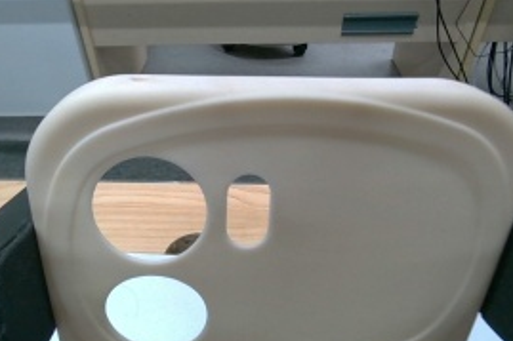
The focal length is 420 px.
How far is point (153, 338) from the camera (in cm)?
24.9
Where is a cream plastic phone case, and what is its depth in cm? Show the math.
Location: (281, 240)
Endpoints: (39, 233), (508, 233)
Size in pixels = 508 − 39 = 469 px
Real size ≈ 8.0 cm
Depth = focal length × real size / size in pixels = 420 × 8.0 / 469 = 7.2 cm
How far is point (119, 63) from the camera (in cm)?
157.6
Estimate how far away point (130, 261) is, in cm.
7.2
